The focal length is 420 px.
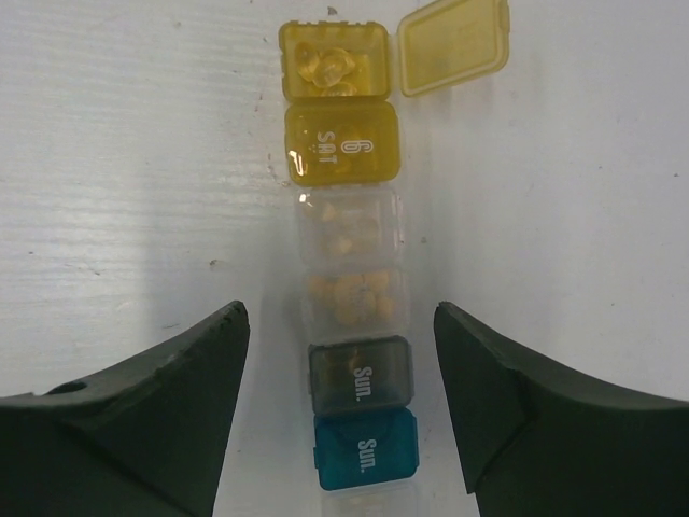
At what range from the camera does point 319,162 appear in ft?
0.48

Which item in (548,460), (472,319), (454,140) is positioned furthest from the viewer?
(454,140)

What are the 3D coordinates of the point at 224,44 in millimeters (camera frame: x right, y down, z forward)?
(-47, -84, 162)

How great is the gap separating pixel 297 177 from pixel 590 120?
0.458 ft

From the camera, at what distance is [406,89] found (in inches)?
6.03

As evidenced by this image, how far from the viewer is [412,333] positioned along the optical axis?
0.18 m

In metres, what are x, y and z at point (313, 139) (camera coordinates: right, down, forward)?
(-0.011, -0.043, 0.147)

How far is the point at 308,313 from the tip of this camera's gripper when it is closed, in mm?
16

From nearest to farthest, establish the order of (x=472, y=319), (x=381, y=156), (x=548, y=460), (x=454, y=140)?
1. (x=548, y=460)
2. (x=472, y=319)
3. (x=381, y=156)
4. (x=454, y=140)

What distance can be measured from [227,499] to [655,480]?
16.5 cm

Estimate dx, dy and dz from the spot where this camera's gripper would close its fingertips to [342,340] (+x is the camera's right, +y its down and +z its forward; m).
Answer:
(0.000, 0.012, 0.006)

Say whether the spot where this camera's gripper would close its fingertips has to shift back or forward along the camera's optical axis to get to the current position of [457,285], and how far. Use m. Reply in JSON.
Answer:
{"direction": "forward", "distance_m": 0.033}

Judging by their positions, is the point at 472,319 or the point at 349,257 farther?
the point at 349,257

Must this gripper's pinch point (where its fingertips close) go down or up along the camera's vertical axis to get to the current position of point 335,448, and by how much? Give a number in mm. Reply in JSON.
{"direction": "down", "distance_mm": 52}

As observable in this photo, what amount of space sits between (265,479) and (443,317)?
10.4cm

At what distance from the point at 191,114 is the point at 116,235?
2.14 inches

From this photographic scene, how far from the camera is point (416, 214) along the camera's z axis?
0.584 ft

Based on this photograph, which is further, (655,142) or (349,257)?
(655,142)

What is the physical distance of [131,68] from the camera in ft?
0.51

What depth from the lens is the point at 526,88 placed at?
18.3 centimetres

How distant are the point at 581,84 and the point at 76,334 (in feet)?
0.78

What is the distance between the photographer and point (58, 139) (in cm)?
15.4

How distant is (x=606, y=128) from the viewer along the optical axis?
0.19 m

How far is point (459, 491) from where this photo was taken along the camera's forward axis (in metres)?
0.19

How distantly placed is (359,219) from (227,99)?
0.232 ft

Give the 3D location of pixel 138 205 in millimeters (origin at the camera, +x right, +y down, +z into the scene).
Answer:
(-80, -22, 160)

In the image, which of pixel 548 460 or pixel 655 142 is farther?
pixel 655 142
